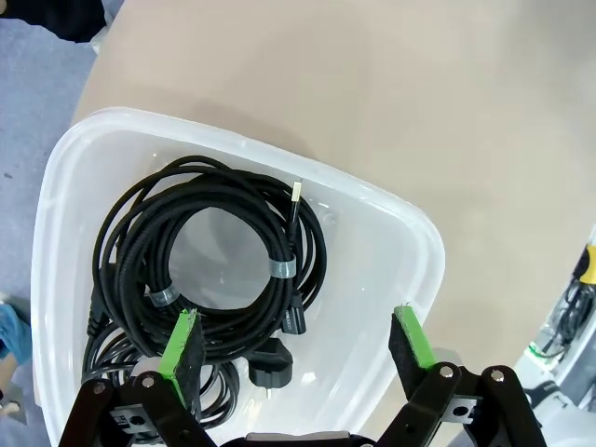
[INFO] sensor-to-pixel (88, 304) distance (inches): 8
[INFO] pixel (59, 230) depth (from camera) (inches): 6
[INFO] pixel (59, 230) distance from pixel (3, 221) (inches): 54
